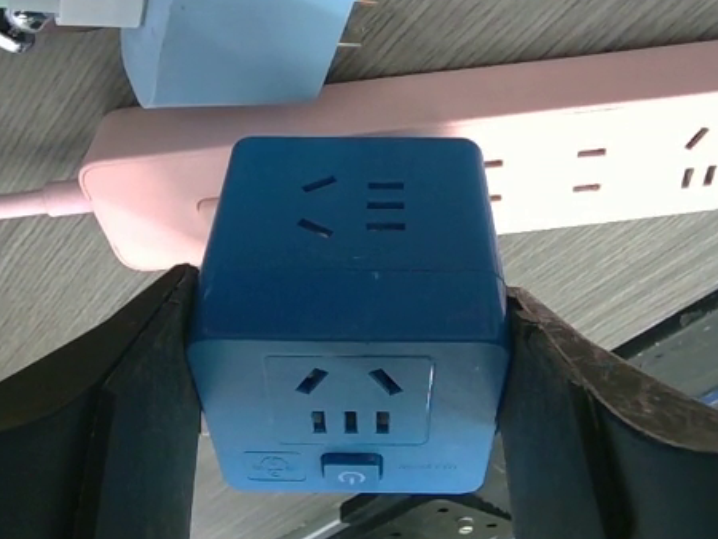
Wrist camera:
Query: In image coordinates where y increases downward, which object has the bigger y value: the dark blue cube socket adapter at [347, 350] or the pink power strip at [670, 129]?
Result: The dark blue cube socket adapter.
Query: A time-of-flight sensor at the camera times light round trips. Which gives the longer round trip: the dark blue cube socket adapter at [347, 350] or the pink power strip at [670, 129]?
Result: The pink power strip.
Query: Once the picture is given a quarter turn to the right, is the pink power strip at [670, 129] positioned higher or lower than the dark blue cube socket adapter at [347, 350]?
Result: Lower.
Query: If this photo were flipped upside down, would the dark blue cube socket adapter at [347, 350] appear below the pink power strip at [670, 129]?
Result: No.
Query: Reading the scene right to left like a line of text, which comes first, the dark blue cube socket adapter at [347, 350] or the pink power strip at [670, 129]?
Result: The pink power strip.
